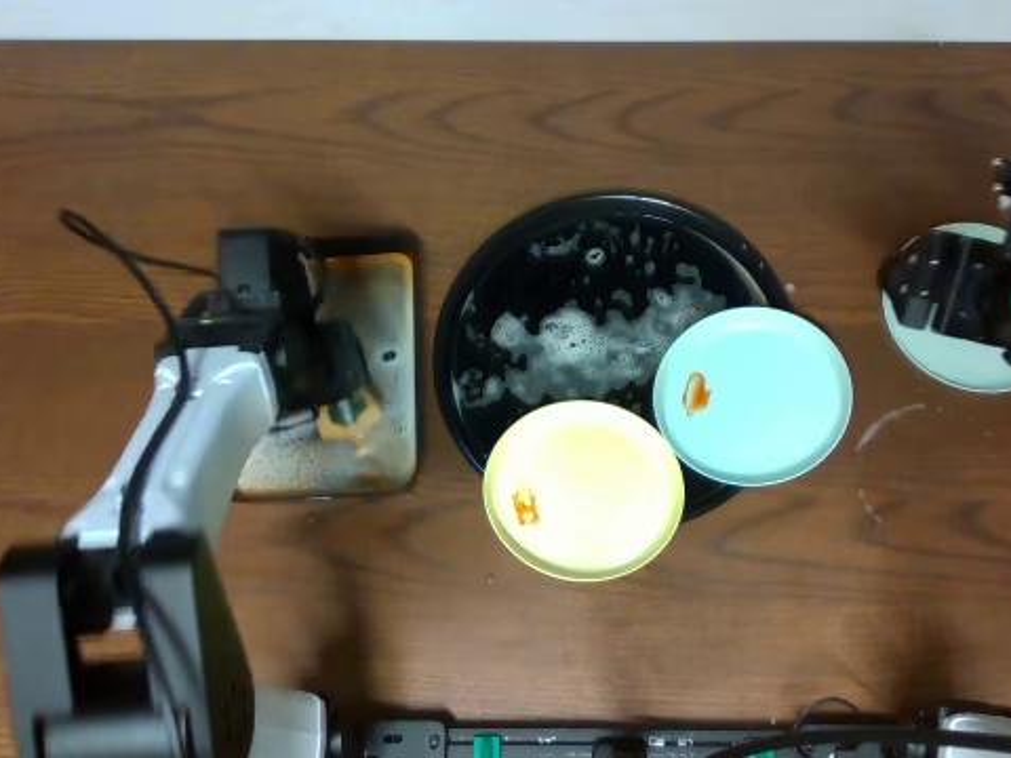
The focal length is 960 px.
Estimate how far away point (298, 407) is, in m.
0.812
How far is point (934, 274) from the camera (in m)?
0.643
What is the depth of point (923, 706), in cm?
71.9
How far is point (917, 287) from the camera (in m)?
0.648
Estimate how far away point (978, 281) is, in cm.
63.0
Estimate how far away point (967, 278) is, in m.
0.627
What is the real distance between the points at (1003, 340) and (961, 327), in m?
0.029
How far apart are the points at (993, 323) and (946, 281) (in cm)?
4.2
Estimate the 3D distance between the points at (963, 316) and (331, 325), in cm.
49.1
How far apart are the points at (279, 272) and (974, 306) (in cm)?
48.8
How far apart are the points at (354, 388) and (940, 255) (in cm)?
46.7
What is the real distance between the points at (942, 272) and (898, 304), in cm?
4.0
